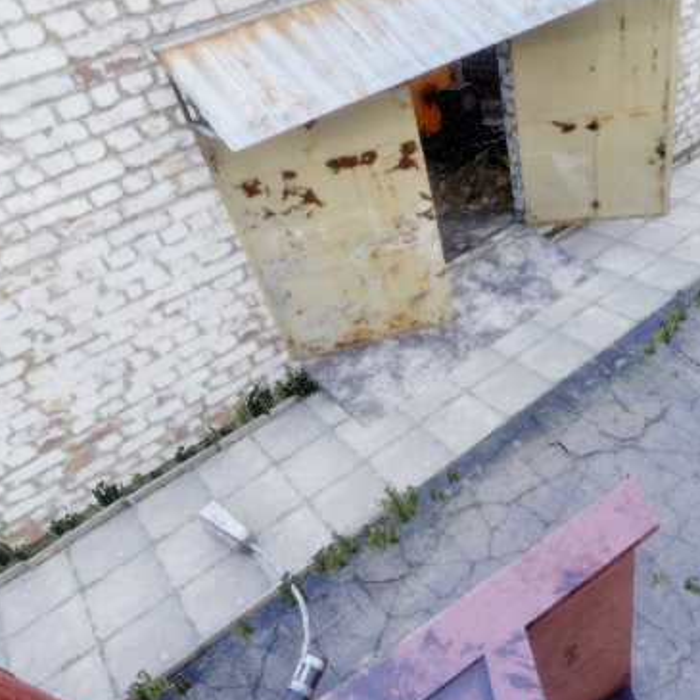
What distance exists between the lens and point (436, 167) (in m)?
16.4

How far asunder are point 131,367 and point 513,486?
5706 millimetres

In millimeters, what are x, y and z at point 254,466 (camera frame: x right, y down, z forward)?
(-1402, 1818, 9591)

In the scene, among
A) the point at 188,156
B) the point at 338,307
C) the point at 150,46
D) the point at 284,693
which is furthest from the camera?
the point at 338,307

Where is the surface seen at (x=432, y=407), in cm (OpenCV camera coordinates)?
(134, 92, 951)

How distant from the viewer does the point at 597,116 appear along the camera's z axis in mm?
10680

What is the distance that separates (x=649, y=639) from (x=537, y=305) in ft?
20.6

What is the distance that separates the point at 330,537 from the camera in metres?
8.07

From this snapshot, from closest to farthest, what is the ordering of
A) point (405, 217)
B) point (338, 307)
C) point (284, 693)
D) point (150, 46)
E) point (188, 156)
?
point (284, 693), point (150, 46), point (188, 156), point (405, 217), point (338, 307)

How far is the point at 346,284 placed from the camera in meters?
10.00

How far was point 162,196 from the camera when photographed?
8.71 m

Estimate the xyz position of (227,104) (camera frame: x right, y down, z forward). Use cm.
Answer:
(-137, -284, 759)

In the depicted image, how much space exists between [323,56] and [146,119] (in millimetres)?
2354

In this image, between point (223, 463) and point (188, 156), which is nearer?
point (188, 156)

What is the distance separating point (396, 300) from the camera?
1018cm

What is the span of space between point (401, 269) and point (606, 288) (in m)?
3.92

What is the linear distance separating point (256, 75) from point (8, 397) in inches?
207

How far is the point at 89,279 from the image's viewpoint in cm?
864

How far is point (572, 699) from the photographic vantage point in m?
4.85

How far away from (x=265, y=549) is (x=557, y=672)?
4.64 meters

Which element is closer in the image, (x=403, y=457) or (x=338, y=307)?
(x=403, y=457)

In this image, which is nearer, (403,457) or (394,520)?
(394,520)

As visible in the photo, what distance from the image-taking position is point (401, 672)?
10.6 feet
